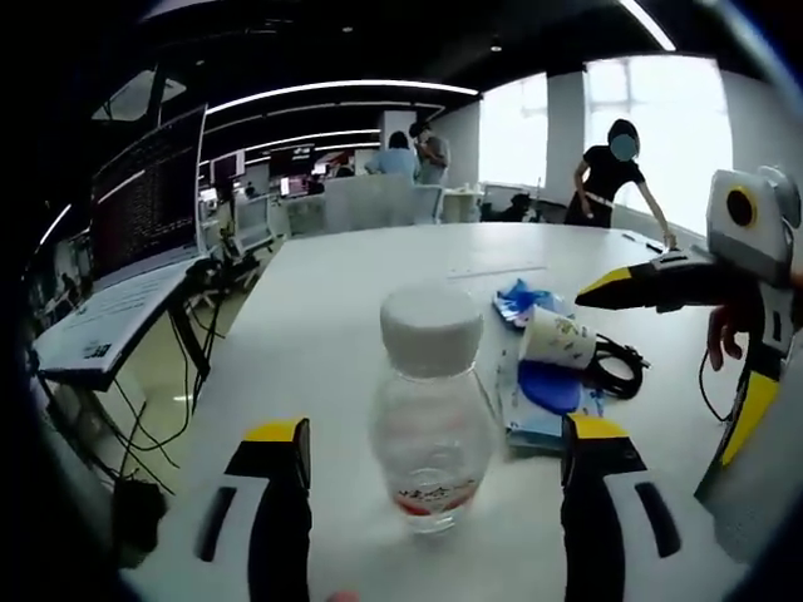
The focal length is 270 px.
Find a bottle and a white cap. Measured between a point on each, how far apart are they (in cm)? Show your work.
Bottle: at (430, 420), depth ≈ 8.2 cm
White cap: at (430, 322), depth ≈ 7.0 cm
Gap in the image plane ≈ 3.3 cm
Depth gap = 8.2 - 7.0 = 1.2 cm
Total distance = sqrt(gap in the image plane^2 + depth gap^2) = sqrt(3.3^2 + 1.2^2) = 3.5 cm
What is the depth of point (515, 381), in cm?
27.9
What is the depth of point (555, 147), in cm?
248.4
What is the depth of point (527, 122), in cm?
279.2
